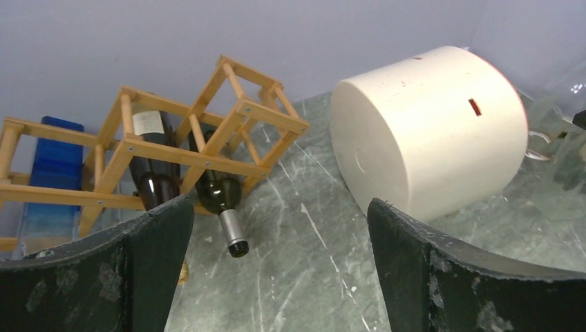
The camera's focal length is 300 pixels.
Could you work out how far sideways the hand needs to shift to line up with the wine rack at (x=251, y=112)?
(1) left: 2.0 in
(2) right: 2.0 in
1
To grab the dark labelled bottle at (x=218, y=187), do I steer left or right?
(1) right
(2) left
2
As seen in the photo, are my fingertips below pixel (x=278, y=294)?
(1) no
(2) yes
1
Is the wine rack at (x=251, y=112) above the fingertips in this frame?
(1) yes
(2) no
1
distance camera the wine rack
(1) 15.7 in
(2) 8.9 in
1
